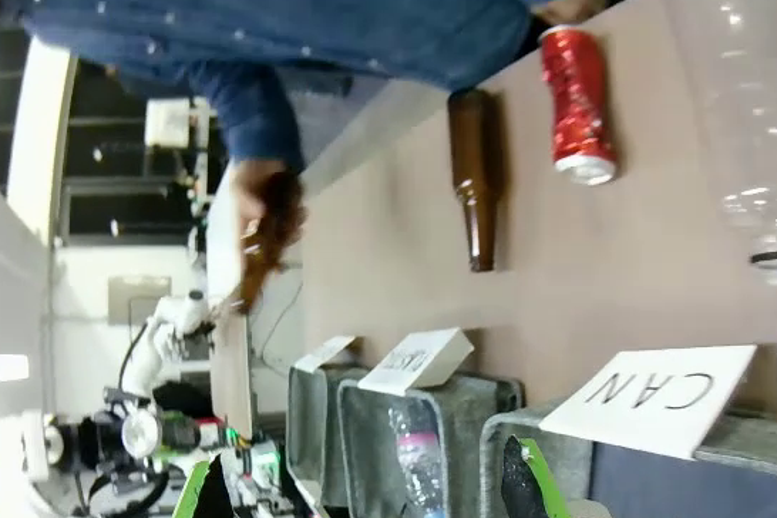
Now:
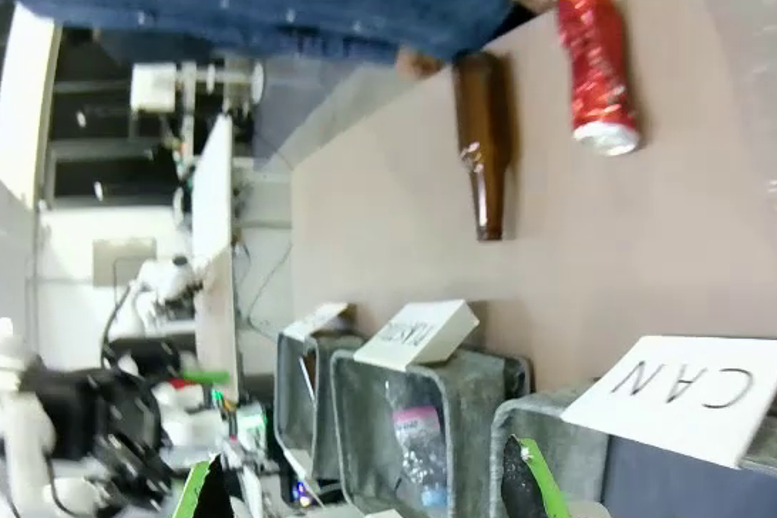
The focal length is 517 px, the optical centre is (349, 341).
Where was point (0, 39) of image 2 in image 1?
[17, 71]
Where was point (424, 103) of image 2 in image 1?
[424, 141]
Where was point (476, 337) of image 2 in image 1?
[471, 364]
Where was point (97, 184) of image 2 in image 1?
[112, 221]
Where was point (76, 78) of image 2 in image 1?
[91, 113]
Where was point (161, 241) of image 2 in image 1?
[175, 280]
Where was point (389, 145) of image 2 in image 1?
[391, 184]
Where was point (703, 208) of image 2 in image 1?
[673, 230]
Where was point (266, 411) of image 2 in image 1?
[279, 448]
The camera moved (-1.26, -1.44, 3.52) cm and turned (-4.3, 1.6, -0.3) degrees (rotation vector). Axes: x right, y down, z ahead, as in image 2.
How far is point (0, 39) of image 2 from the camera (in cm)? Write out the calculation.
Match in image 1: (17, 71)
Lens distortion: too large to triangulate
Depth by eye ≈ 376.8 cm
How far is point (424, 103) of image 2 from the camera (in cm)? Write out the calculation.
Match in image 1: (424, 141)
Lens distortion: too large to triangulate
Depth by eye ≈ 62.1 cm
